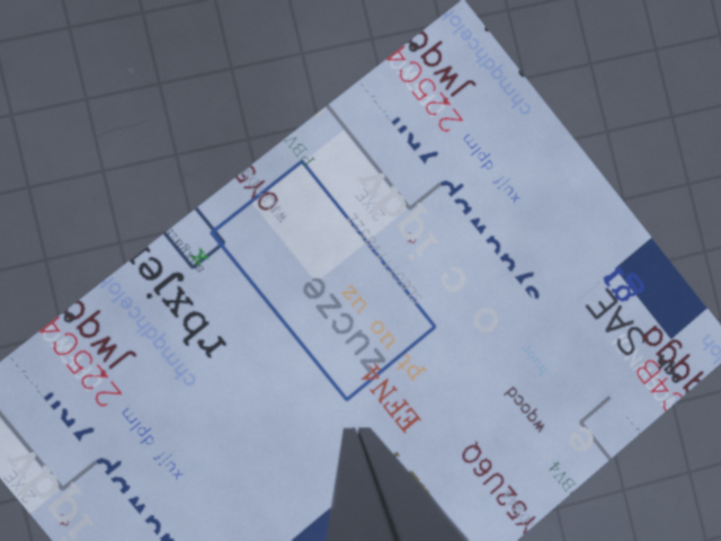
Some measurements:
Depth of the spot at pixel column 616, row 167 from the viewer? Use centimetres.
about 25.2 centimetres
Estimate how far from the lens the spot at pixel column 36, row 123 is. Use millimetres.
about 226 millimetres
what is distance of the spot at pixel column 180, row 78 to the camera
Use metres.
about 0.233 metres
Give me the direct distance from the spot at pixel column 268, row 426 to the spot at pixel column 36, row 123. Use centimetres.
about 17.0 centimetres
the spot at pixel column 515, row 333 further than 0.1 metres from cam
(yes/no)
yes
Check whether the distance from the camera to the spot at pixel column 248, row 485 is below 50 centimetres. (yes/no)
yes
